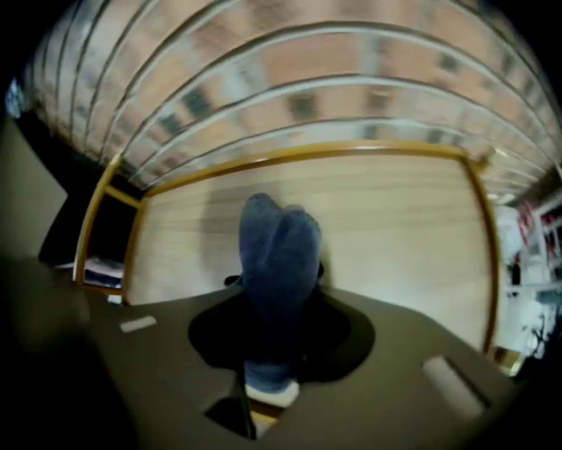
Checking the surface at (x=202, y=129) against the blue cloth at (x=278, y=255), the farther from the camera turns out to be the surface at (x=202, y=129).
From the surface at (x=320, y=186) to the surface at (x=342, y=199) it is 0.027 m.
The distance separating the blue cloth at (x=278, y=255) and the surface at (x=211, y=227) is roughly 0.131 m.
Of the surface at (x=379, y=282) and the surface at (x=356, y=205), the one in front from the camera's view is the surface at (x=379, y=282).
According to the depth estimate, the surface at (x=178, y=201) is 0.221 m from the camera.
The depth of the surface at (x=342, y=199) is 0.124 m.
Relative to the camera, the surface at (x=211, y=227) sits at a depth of 0.168 m.
